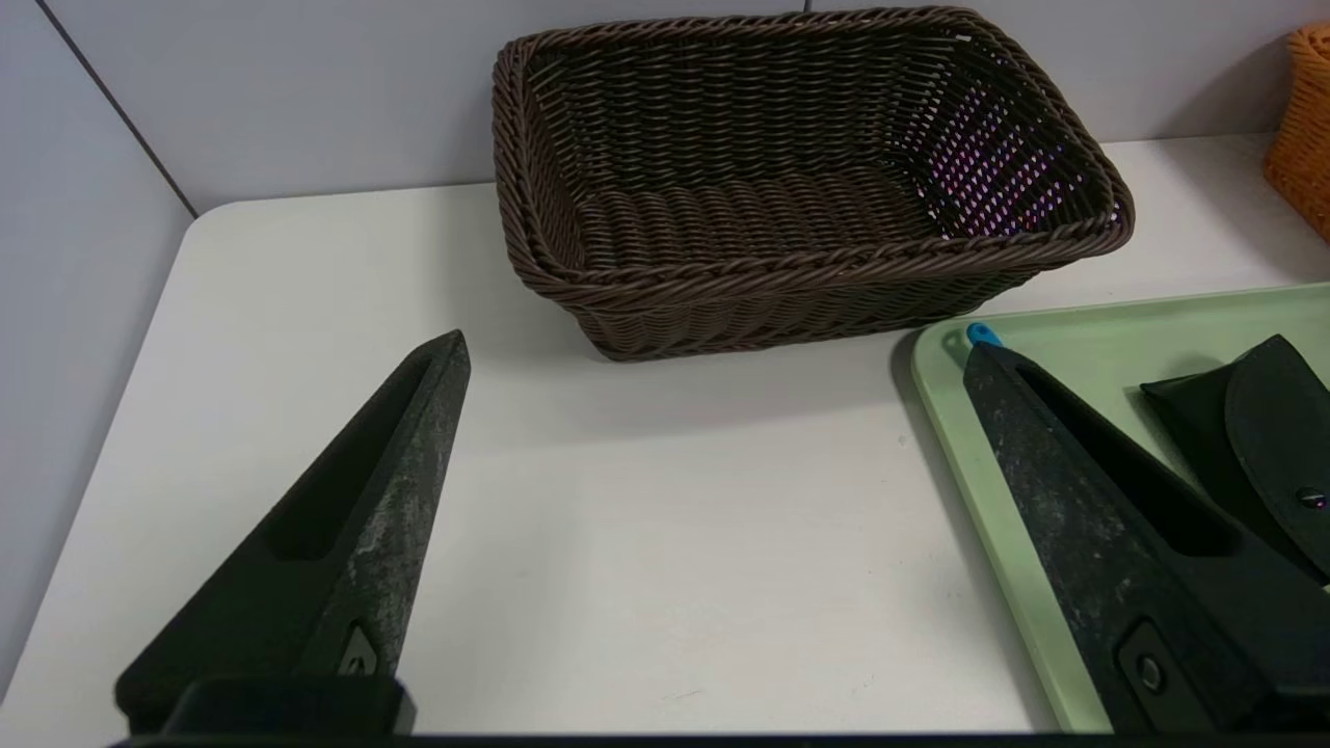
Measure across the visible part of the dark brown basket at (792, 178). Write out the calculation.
Real size ≈ 29.5 cm
Edge pixels: (500, 203), (1097, 146)
Apparent size = √((1097 − 500)² + (203 − 146)²) = 600 px
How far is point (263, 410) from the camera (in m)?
0.356
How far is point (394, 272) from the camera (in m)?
0.416
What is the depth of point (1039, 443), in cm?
9.9
